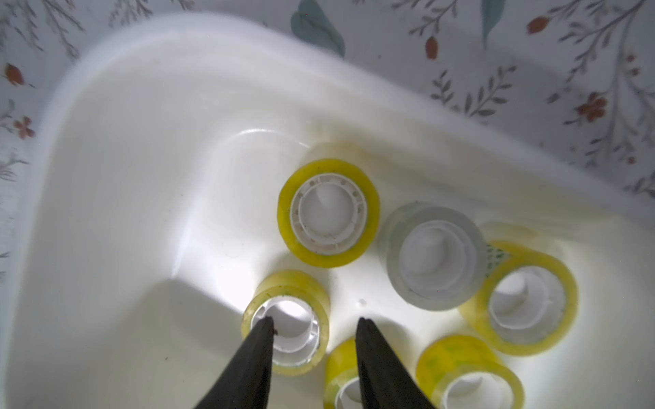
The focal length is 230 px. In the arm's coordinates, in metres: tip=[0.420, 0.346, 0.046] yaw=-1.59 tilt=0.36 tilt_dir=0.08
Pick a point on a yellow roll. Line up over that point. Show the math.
Yellow roll: pixel (286, 318)
Spot straight below the gripper: (321, 307)
Error right in the image ≈ -0.021 m
Error up in the image ≈ -0.016 m
Image right, in the arm's axes = (cos(yaw), sin(yaw)) = (cos(-1.59), sin(-1.59)) = (-0.019, -1.000)
Image up, in the arm's axes = (-sin(yaw), cos(yaw)) = (1.000, -0.019)
Move = error right * image right + error up * image up = -0.021 * (-0.019, -1.000) + (-0.016) * (1.000, -0.019) = (-0.016, 0.021) m
Target = tip + move = (0.420, 0.346) + (-0.016, 0.021) = (0.404, 0.367) m
Length of the move = sqrt((-0.016)^2 + 0.021^2) = 0.026 m
Lined up before moving (within 0.02 m)? 0.026 >= 0.02, so no
